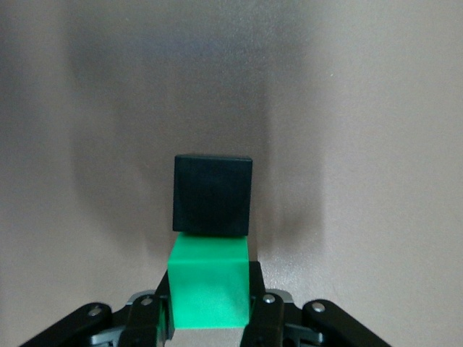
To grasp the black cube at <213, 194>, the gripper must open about 0.036m.
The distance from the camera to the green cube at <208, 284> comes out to 0.119m.
